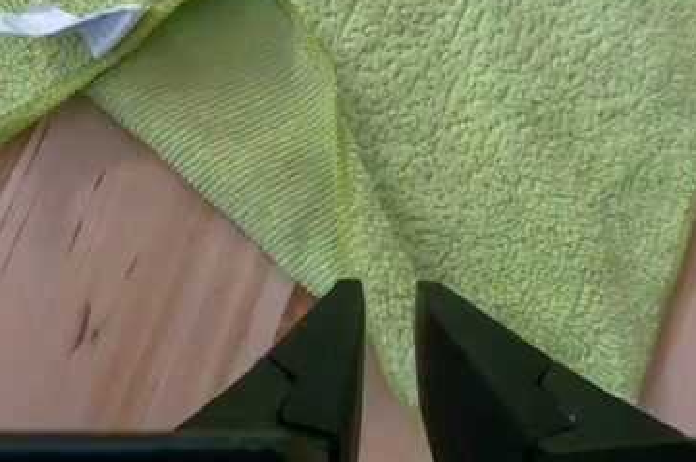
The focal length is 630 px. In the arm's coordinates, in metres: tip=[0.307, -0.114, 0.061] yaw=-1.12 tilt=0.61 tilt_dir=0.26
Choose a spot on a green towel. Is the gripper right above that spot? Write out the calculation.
Green towel: at (425, 66)
Going straight down, the gripper lands at: (348, 331)
Error right in the image ≈ 0.022 m
Error up in the image ≈ 0.079 m
Image right, in the arm's axes = (cos(yaw), sin(yaw)) = (cos(-1.12), sin(-1.12)) = (0.436, -0.900)
Image up, in the arm's axes = (-sin(yaw), cos(yaw)) = (0.900, 0.436)
Move = error right × image right + error up × image up = 0.022 × (0.436, -0.900) + 0.079 × (0.900, 0.436) = (0.081, 0.015) m
New position = tip + move = (0.307, -0.114) + (0.081, 0.015) = (0.388, -0.099) m
Distance to move = √(0.081² + 0.015²) = 0.082 m
Lined up (within 0.02 m)? 0.082 ≥ 0.02, so no
